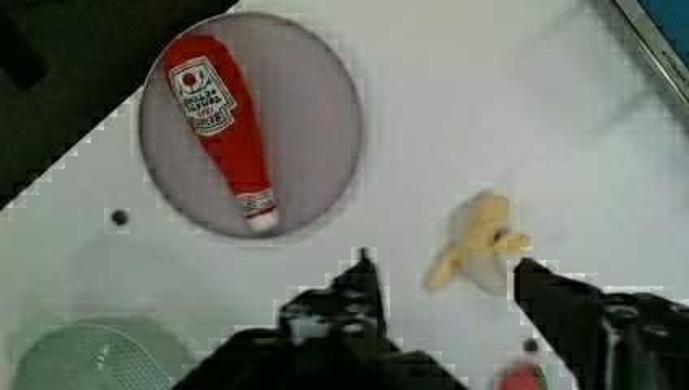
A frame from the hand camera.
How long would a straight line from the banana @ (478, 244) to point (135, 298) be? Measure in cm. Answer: 38.5 cm
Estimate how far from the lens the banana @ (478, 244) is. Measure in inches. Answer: 22.2 in
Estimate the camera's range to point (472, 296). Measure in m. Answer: 0.571 m
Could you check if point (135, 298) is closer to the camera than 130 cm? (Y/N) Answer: Y
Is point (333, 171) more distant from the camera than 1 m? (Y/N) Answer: N
